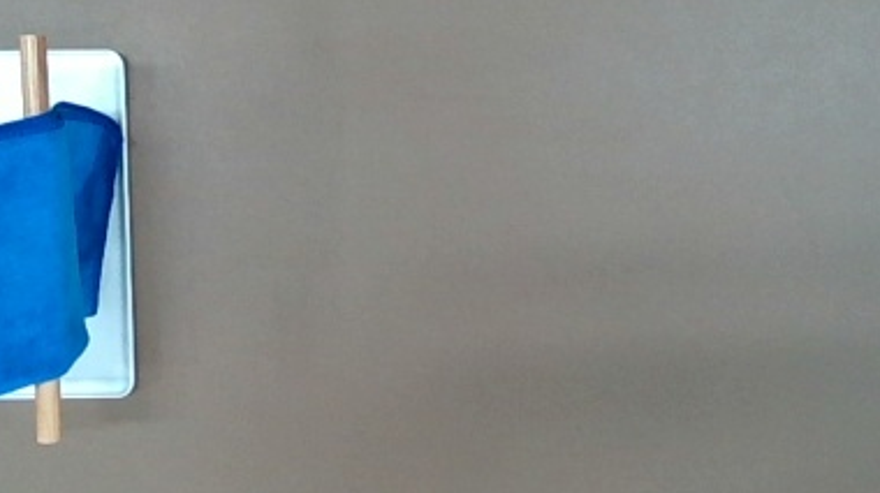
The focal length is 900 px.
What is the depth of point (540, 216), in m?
0.64
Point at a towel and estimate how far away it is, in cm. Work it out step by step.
Pixel: (22, 190)
Edge pixels: (22, 122), (29, 386)
Size in pixels = √((29 − 22)² + (386 − 122)²) = 264 px
Physical size ≈ 15.1 cm
Depth = focal length × physical size ÷ size in pixels = 900 × 15.1 ÷ 264 = 51.5 cm
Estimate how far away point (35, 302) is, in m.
0.52
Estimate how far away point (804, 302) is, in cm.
64.8
